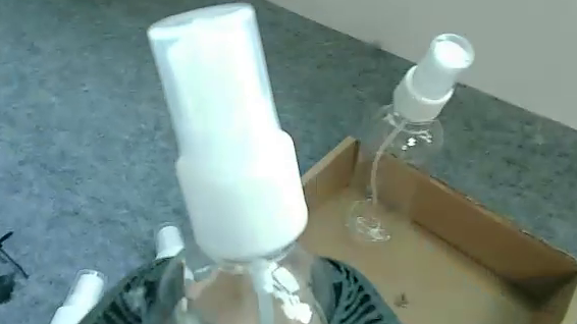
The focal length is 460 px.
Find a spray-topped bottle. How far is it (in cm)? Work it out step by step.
Pixel: (406, 131)
Endpoints: (372, 119), (438, 152)
Apparent span = sqrt((438 - 372)^2 + (152 - 119)^2) = 74 px
Actual span: about 3.7 cm
Distance from the camera = focal length * actual span / apparent span = 460 * 3.7 / 74 = 23.0 cm
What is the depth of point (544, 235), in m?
0.306
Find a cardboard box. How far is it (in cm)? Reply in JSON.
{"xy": [489, 315], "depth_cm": 26.7}
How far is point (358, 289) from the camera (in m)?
0.102
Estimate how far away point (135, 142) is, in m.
0.350
